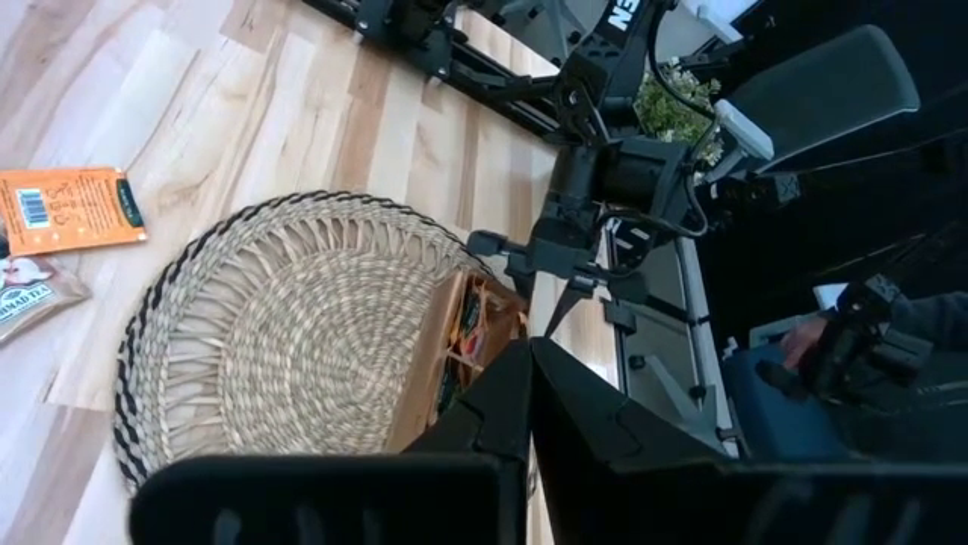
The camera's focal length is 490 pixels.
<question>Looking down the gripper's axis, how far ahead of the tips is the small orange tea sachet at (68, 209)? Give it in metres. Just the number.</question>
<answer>0.246</answer>
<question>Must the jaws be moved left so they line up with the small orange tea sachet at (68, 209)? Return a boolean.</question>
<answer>True</answer>
